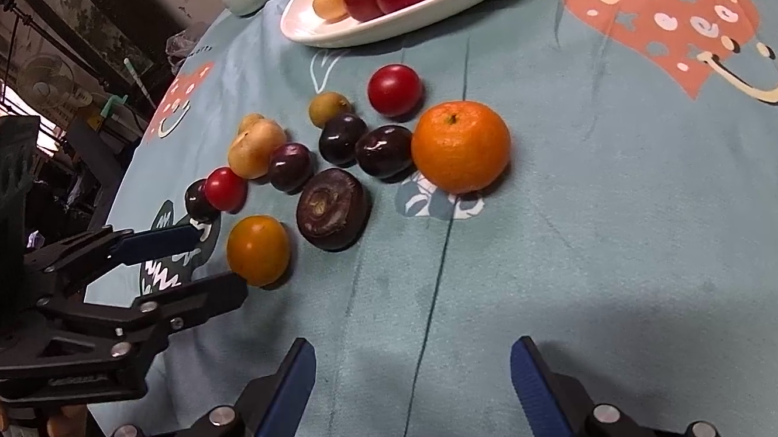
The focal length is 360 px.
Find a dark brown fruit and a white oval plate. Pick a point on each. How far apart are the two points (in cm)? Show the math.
Dark brown fruit: pixel (333, 201), depth ≈ 17.4 cm
White oval plate: pixel (395, 24), depth ≈ 19.7 cm
Gap across the image ≈ 12.4 cm
Depth gap = 19.7 - 17.4 = 2.3 cm
Total distance = sqrt(gap across the image^2 + depth gap^2) = sqrt(12.4^2 + 2.3^2) = 12.6 cm
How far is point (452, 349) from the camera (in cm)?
14.1
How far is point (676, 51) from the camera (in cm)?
14.1
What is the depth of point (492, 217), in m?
0.156
